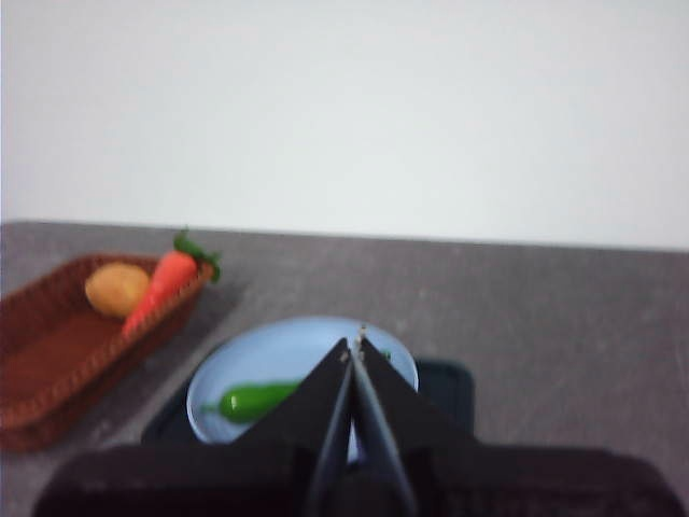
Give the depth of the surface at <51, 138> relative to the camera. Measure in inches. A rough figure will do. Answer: 34 in.
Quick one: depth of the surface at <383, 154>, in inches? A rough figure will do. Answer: 29 in.
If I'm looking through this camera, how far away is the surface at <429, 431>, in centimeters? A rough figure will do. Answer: 8 cm.
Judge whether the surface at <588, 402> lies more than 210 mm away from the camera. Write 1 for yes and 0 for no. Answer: 1
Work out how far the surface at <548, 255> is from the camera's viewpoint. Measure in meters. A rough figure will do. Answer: 0.71 m.
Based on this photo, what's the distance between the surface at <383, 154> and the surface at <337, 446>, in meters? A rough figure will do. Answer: 0.68 m.
